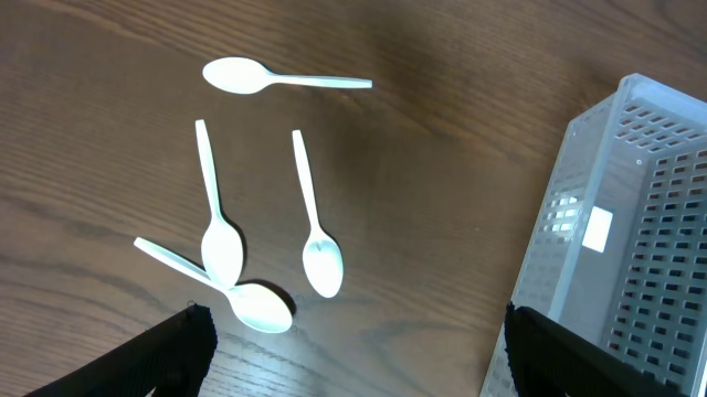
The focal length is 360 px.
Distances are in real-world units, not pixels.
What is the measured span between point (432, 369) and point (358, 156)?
0.739 feet

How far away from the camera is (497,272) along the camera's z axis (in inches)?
14.52

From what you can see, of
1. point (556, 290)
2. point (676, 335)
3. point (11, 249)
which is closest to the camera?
point (556, 290)

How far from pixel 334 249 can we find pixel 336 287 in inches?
1.44

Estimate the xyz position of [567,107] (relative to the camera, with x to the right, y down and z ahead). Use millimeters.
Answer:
(236, -103, 401)

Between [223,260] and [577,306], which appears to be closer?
[223,260]

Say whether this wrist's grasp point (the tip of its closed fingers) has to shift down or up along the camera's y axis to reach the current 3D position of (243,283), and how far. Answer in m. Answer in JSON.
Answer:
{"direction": "down", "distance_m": 0.049}

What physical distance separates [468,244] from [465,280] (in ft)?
0.122

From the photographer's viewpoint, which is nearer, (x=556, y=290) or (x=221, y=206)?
(x=556, y=290)

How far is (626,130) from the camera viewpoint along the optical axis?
0.377 meters

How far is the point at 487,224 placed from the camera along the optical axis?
37.5 cm

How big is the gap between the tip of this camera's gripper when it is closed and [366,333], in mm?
272

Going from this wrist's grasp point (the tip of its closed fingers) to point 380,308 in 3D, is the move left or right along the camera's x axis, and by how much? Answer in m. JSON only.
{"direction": "right", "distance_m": 0.024}

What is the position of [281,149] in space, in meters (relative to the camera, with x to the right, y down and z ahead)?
(-0.077, -0.050, 0.364)

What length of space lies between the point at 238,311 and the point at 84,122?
0.239m

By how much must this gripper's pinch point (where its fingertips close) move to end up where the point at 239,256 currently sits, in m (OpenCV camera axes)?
(-0.112, 0.022, 0.246)

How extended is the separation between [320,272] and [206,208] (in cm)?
12.8

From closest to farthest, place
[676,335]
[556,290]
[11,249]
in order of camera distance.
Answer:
[556,290]
[676,335]
[11,249]

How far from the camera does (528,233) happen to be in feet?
1.240

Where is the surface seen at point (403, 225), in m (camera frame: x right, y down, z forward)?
(0.047, 0.028, 0.366)

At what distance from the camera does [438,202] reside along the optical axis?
372mm

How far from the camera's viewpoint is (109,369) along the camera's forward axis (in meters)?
0.063

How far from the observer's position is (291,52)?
14.91 inches

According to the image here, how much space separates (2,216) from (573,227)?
512 millimetres

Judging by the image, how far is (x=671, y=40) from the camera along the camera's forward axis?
0.425 metres

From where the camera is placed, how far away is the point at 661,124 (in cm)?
34.9

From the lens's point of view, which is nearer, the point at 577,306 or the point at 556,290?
the point at 556,290
